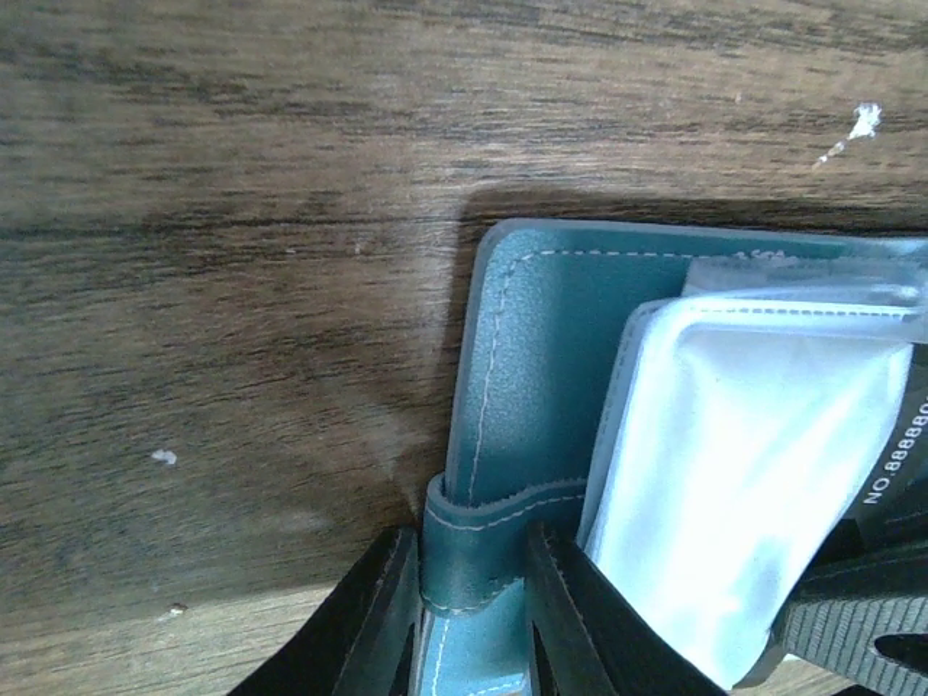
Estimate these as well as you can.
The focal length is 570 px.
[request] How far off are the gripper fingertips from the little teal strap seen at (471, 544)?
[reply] 0.9 cm
